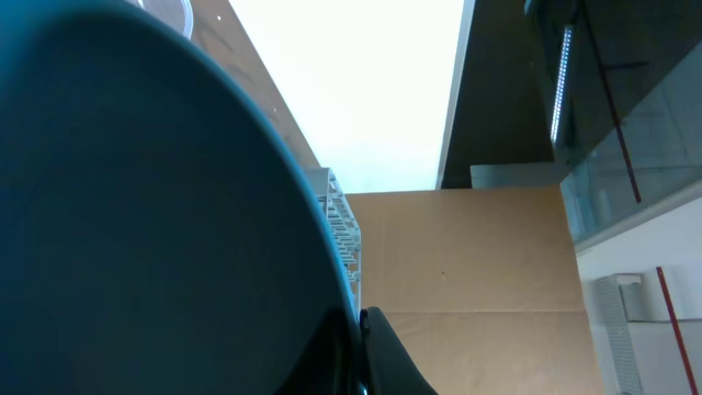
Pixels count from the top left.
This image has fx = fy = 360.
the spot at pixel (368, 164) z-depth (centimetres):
107
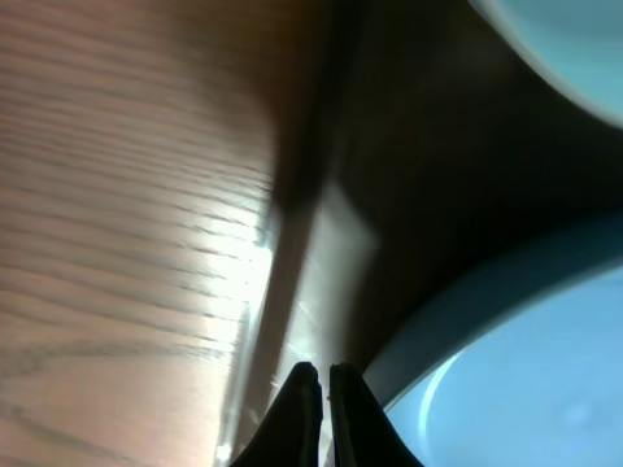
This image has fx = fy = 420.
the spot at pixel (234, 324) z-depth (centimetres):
15
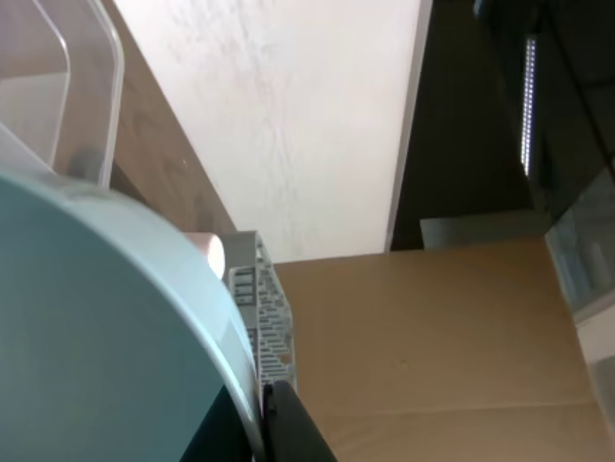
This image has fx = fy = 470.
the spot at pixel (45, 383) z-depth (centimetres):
12
